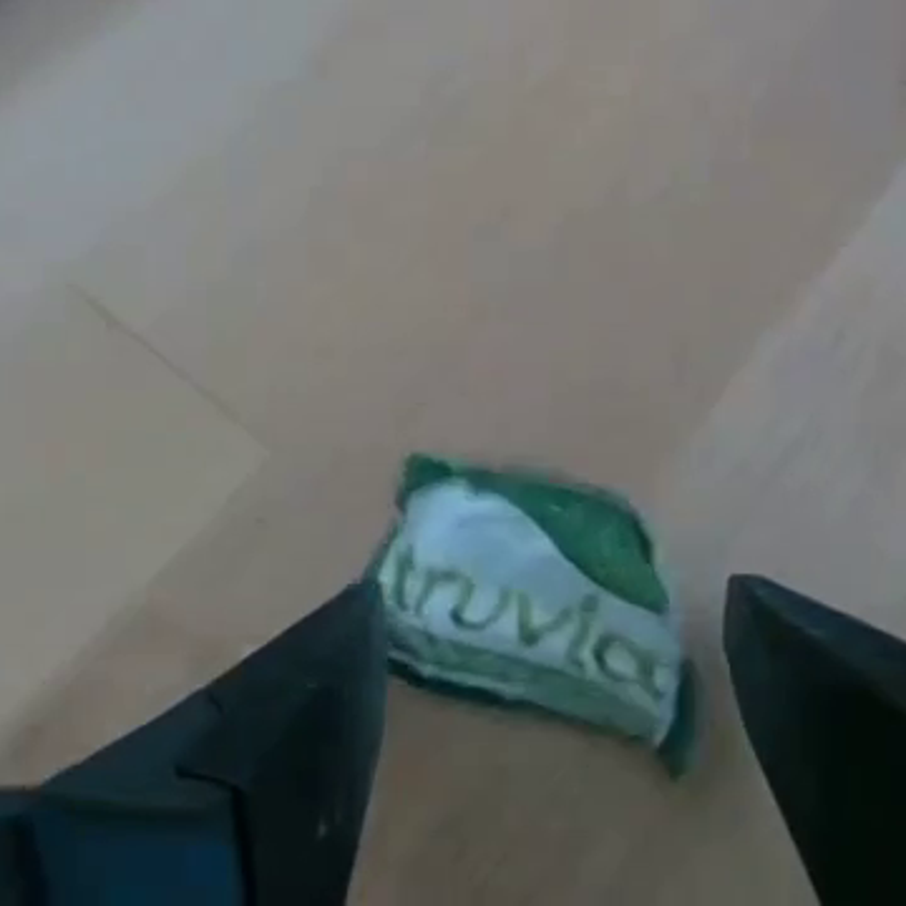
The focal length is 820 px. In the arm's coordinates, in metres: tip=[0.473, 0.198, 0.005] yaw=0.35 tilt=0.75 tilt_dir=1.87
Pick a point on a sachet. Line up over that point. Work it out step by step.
Sachet: pixel (537, 600)
Where the gripper would land: (550, 604)
Error right in the picture ~ -0.003 m
Error up in the picture ~ -0.001 m
Picture right, in the arm's axes = (cos(yaw), sin(yaw)) = (cos(0.35), sin(0.35)) = (0.939, 0.343)
Picture up, in the arm's axes = (-sin(yaw), cos(yaw)) = (-0.343, 0.939)
Move = error right * picture right + error up * picture up = -0.003 * (0.939, 0.343) + (-0.001) * (-0.343, 0.939) = (-0.002, -0.002) m
New position = tip + move = (0.473, 0.198) + (-0.002, -0.002) = (0.471, 0.196) m
Length of the move = sqrt((-0.002)**2 + (-0.002)**2) = 0.003 m
Lined up to begin with (within 0.02 m)? 0.003 < 0.02, so yes
